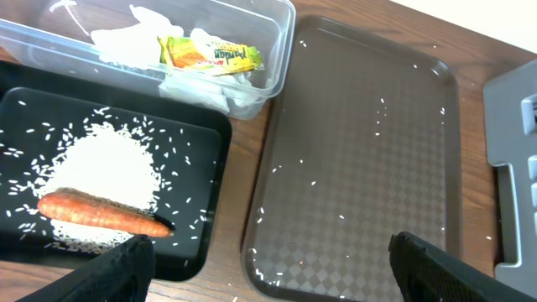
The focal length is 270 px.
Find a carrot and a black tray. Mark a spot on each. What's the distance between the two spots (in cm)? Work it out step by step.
Carrot: at (65, 206), depth ≈ 27.1 cm
Black tray: at (358, 179), depth ≈ 38.2 cm
Gap across the image ≈ 32.9 cm
Depth gap = 38.2 - 27.1 = 11.1 cm
Total distance = √(gap across the image² + depth gap²) = √(32.9² + 11.1²) = 34.7 cm
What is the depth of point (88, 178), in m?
0.304
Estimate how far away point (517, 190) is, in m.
0.394
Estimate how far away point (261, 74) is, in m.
0.365
